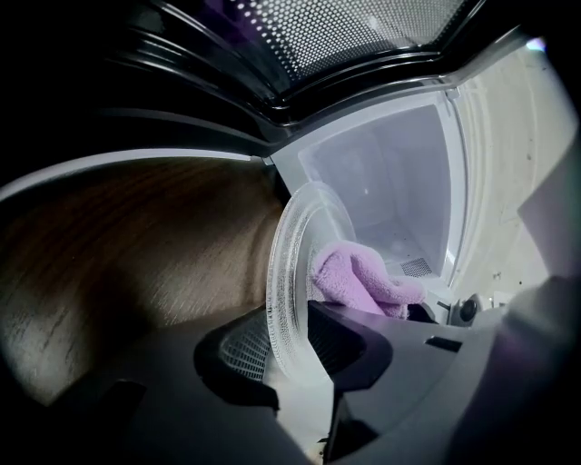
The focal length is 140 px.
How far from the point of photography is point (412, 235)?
0.952ft

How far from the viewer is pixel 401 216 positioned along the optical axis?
341 millimetres

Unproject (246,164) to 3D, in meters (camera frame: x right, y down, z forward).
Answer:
(-0.048, -0.077, 0.138)

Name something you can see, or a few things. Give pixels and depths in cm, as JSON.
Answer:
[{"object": "plate", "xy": [290, 263], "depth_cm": 10.6}]

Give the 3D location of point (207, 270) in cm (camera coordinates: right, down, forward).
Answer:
(-5.0, 2.2, 7.4)

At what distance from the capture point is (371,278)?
87mm

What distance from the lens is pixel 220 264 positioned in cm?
8.4

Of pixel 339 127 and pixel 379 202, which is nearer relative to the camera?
pixel 339 127

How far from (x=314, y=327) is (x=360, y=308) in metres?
0.04

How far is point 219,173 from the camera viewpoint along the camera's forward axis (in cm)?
10.0

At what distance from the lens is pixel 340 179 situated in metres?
0.39

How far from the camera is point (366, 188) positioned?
1.232 feet

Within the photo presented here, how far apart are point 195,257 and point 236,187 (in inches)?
2.87

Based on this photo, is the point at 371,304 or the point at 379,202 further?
the point at 379,202

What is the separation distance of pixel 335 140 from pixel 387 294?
1.290 feet

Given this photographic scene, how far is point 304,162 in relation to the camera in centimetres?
15.4

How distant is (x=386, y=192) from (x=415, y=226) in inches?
5.16

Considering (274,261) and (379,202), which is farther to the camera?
(379,202)
